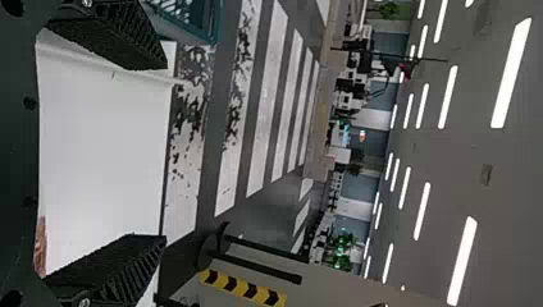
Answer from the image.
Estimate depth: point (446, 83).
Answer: 588.0 centimeters
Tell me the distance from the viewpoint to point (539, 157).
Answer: 249.9 centimeters
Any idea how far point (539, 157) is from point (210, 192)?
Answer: 297.5 centimeters
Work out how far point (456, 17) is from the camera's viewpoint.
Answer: 606.0 centimeters
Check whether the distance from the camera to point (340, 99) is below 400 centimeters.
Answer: no
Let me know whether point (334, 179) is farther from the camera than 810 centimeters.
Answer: yes
